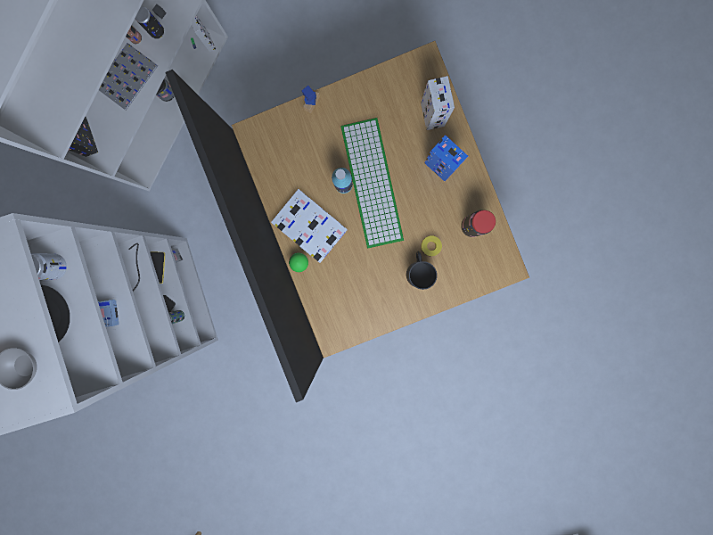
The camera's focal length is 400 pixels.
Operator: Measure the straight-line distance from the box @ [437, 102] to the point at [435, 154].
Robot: 0.15 m
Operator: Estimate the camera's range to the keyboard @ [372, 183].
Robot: 1.39 m
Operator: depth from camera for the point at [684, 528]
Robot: 1.99 m
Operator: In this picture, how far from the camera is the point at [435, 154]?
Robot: 1.24 m
